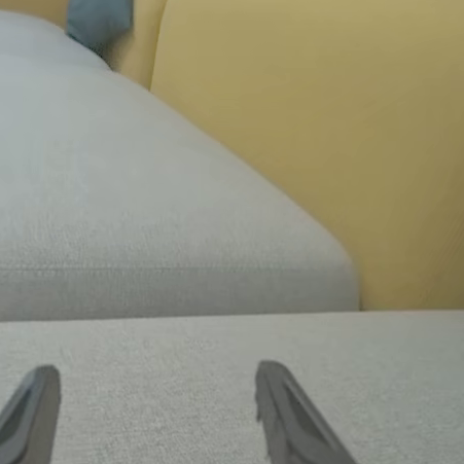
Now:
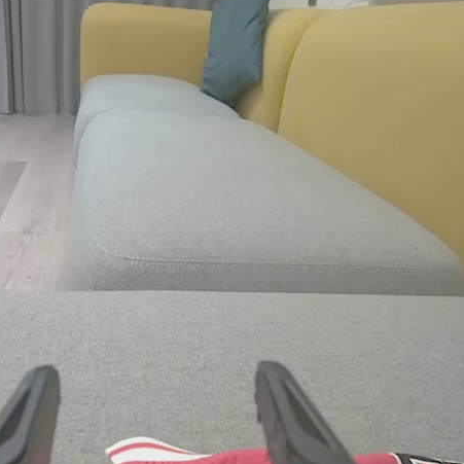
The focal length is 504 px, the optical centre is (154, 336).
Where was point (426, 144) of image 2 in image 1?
[311, 119]
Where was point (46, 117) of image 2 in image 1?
out of view
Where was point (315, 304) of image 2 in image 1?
[201, 346]
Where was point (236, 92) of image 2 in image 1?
[104, 39]
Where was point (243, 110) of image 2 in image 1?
[113, 61]
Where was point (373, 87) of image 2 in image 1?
[254, 48]
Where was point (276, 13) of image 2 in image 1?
out of view
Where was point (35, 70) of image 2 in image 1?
out of view
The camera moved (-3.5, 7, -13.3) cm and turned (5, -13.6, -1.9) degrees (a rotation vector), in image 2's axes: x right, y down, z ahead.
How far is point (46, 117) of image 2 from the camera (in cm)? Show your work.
Same point in image 1: out of view, so can't triangulate
Depth ≈ 339.6 cm
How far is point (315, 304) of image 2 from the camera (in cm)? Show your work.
Same point in image 1: (201, 346)
Lens distortion: small
With the camera's turn undone = (201, 346) rotated by (-5, 13.6, 1.9) degrees = (326, 396)
Parallax in y = 396 − 304 = 92 px
Pixels from centre = 396 − 336 = 60 px
Depth = (focal length × move down − pixels from centre × move ahead) ÷ parallax = (504 × 7 − 60 × (-13.3)) ÷ 92 = (3528 − (-798)) ÷ 92 = 4326 ÷ 92 = 47.0 cm
